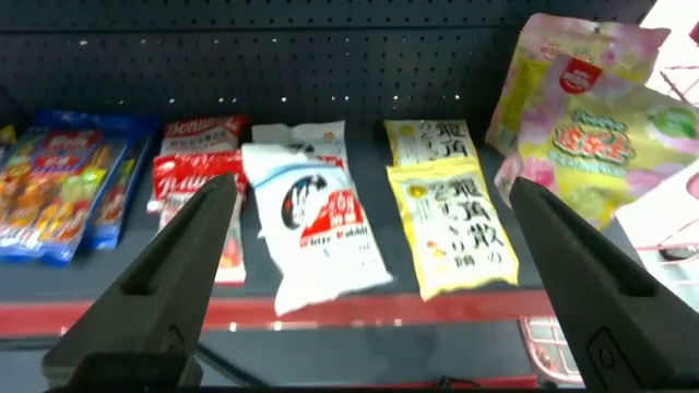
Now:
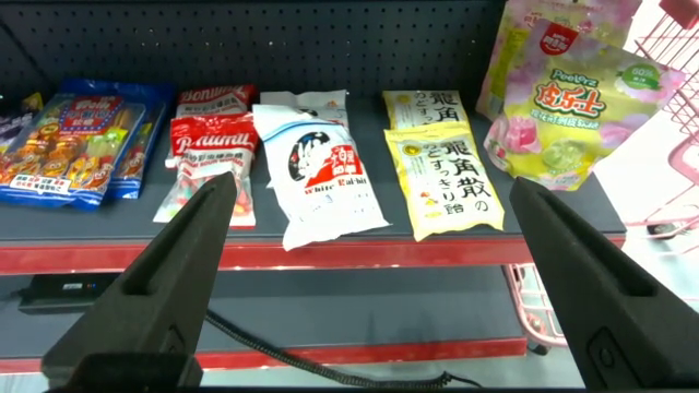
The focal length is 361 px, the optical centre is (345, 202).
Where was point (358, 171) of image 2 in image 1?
[358, 220]
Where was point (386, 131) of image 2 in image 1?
[388, 168]
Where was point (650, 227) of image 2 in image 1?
[662, 251]
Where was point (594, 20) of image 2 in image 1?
[617, 51]
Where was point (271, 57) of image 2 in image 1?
[264, 86]
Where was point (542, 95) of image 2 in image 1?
[562, 137]
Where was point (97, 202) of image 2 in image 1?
[69, 255]
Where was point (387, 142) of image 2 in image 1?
[389, 181]
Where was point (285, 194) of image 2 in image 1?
[278, 246]
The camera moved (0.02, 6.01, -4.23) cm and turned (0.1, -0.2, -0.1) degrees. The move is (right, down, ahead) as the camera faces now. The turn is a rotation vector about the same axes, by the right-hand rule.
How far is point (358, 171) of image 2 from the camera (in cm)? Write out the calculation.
Match in image 1: (358, 220)
Lens distortion: small
Without the rotation = (358, 220) rotated by (-0.1, 0.2, 0.1) degrees = (359, 221)
Disparity in y = 221 − 171 = 50 px
Pixels from centre = 221 − 202 = 19 px
Depth = (focal length × move down − pixels from centre × move ahead) / disparity = (361 × 6.01 − 19 × (-4.23)) / 50 = (2169.61 − (-80.37)) / 50 = 2249.98 / 50 = 45.0 cm
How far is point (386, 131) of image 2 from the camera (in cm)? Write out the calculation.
Match in image 1: (388, 168)
Lens distortion: small
Without the rotation = (388, 168) rotated by (-0.1, 0.2, 0.1) degrees = (389, 169)
Disparity in y = 169 − 131 = 38 px
Pixels from centre = 169 − 202 = -33 px
Depth = (focal length × move down − pixels from centre × move ahead) / disparity = (361 × 6.01 − (-33) × (-4.23)) / 38 = (2169.61 − 139.59) / 38 = 2030.02 / 38 = 53.4 cm
